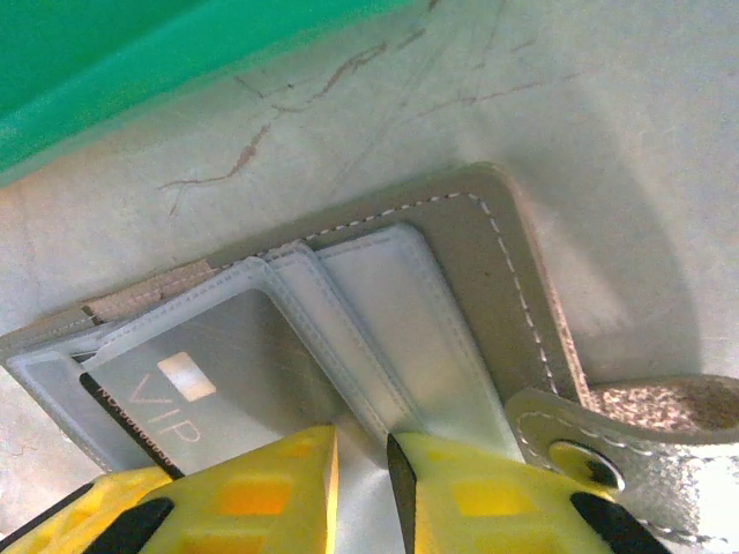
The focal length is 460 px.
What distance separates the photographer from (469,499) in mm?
68

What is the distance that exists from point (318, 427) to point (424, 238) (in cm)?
4.4

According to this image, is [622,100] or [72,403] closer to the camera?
[622,100]

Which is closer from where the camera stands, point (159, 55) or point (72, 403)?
point (159, 55)

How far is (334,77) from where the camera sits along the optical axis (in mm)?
62

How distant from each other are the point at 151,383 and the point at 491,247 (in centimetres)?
7.8

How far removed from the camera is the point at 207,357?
0.301ft

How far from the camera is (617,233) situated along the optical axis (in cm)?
5.9

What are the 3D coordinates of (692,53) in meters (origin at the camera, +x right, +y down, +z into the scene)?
(0.034, -0.023, 0.047)

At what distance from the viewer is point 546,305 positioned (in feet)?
0.208

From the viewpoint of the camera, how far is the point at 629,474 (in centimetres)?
6.0

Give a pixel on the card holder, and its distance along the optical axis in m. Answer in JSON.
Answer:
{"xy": [508, 266], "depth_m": 0.063}

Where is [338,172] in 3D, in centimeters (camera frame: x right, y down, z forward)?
(-0.4, -1.6, 7.0)

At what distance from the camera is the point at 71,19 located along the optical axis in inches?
2.54

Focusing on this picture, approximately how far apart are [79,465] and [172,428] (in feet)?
0.384

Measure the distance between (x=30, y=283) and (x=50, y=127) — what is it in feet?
0.211

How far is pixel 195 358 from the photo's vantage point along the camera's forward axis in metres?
0.093

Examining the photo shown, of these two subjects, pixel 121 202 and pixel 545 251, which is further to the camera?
pixel 121 202
